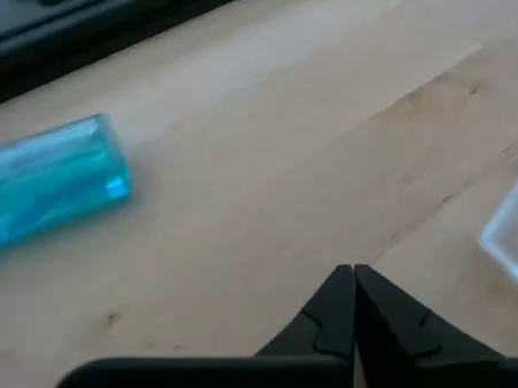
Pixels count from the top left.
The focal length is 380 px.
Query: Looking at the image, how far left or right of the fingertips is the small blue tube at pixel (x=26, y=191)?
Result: 10.8 centimetres left
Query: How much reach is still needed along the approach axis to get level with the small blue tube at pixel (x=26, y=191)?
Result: approx. 2.3 centimetres
